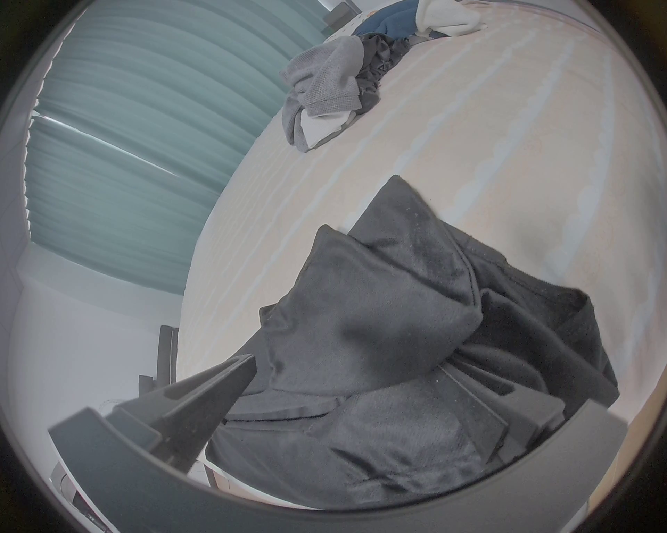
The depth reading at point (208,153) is 109.1 cm.
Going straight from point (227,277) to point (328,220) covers 32.4 cm.
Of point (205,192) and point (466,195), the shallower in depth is point (466,195).
